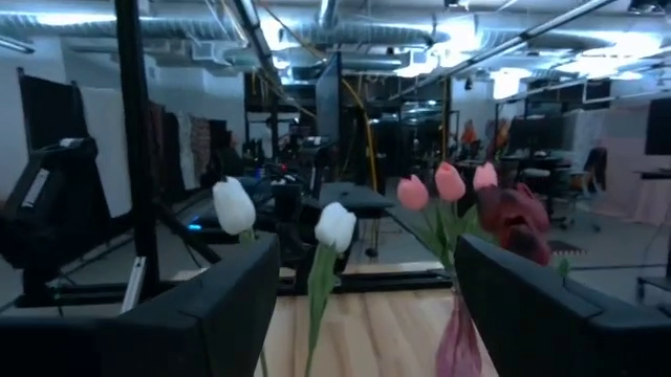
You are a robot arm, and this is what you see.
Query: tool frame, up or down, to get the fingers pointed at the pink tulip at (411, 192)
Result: Down
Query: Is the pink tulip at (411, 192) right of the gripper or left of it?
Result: right
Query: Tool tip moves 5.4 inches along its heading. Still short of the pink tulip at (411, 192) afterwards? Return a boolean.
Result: True
